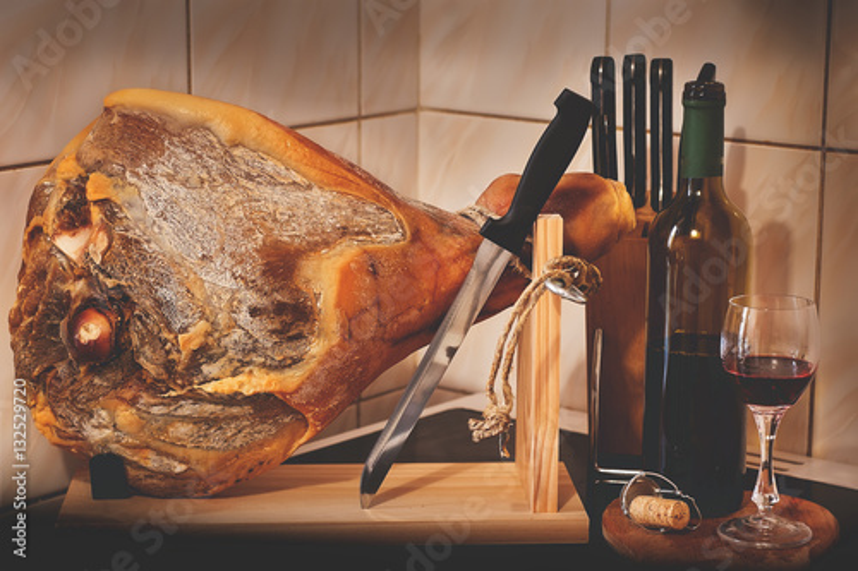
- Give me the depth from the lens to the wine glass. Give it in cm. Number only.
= 103.6
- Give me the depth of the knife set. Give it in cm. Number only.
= 123.7
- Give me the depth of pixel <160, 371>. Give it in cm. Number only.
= 103.9
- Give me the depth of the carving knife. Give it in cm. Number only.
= 107.1
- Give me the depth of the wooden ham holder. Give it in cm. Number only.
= 114.0
